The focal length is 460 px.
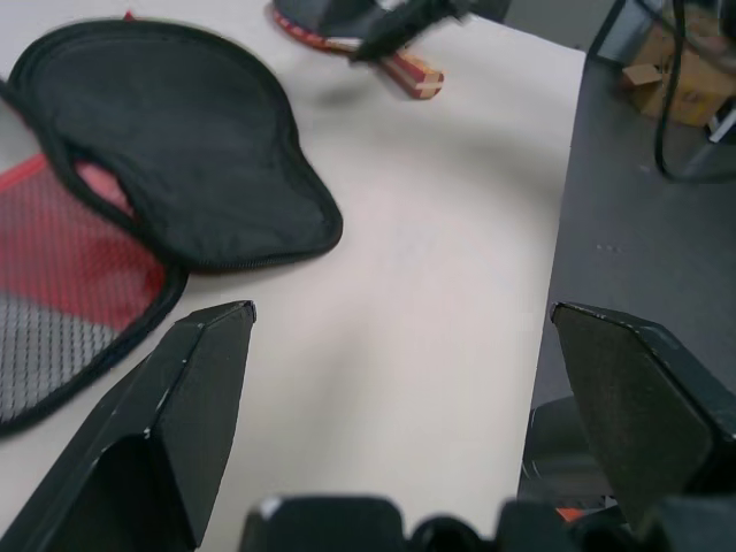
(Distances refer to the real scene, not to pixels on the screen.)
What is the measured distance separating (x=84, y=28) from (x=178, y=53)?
67mm

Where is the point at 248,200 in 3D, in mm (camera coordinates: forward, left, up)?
(263, 69, 45)

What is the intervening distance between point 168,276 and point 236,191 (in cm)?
7.1

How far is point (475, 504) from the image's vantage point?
18.6cm

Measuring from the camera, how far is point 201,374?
71 mm

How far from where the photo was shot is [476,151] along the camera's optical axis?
36.5 cm

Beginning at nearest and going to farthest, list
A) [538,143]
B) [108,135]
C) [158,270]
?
[158,270]
[108,135]
[538,143]

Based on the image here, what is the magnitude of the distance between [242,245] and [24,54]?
221mm

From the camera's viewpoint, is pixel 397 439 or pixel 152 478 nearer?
pixel 152 478

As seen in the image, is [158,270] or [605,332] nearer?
[605,332]

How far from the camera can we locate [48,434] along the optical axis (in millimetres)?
171

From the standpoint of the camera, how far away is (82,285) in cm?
20.9

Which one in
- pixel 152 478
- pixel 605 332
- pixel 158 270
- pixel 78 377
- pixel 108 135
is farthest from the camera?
pixel 108 135

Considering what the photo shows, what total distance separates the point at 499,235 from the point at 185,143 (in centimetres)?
21.0

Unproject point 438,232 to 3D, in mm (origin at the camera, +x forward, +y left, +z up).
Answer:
(291, -45, 29)

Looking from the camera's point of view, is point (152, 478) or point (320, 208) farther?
point (320, 208)

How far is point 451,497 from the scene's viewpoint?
186 mm

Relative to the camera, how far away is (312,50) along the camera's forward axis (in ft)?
1.441

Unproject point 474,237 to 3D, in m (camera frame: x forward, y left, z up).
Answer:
(0.295, -0.069, 0.026)

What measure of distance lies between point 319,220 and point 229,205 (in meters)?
0.052

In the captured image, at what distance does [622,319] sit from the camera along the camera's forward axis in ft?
0.267

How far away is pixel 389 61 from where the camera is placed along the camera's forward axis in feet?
1.388

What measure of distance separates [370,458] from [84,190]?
7.82 inches
